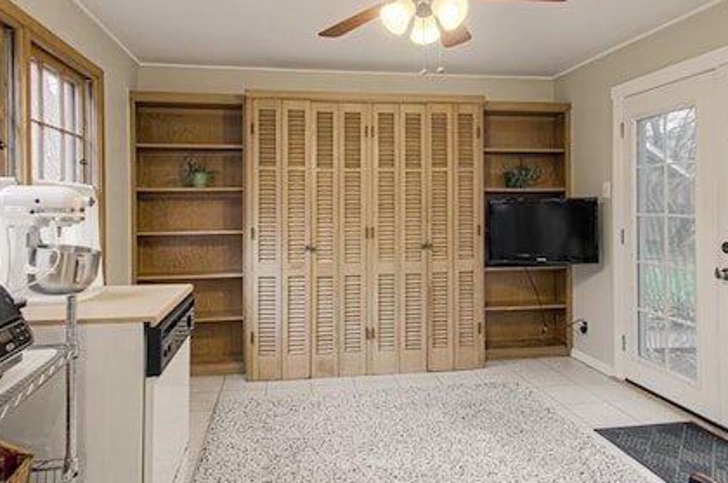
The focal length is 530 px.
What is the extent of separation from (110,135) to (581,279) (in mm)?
3852

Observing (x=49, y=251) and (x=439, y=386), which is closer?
(x=49, y=251)

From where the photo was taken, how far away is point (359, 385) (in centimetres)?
405

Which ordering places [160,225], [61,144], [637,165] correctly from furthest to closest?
[160,225] > [637,165] > [61,144]

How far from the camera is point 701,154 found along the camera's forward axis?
3.11 metres

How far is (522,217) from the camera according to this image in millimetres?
4324

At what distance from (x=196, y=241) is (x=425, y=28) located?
2982 millimetres

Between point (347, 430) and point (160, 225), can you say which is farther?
point (160, 225)

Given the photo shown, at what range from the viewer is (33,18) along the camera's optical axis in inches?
98.2

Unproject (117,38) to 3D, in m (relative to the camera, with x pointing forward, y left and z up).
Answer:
(3.63, 1.69, 1.40)

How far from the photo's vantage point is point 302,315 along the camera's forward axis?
4203 mm

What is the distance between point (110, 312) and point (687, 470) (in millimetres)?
2767

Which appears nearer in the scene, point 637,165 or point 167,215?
point 637,165

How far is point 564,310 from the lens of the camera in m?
4.79

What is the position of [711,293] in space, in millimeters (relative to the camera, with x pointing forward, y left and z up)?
(3120, -2072, -307)

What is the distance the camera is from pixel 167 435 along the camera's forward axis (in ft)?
6.85

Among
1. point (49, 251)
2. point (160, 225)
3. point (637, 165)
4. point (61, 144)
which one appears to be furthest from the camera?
point (160, 225)

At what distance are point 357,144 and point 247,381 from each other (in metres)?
2.04

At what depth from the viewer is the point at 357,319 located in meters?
4.27

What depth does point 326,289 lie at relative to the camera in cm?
421

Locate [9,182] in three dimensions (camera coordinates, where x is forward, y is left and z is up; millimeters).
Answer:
(2182, 1429, 242)

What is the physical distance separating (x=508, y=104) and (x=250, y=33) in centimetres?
226

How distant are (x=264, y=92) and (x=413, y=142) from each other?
4.03 ft
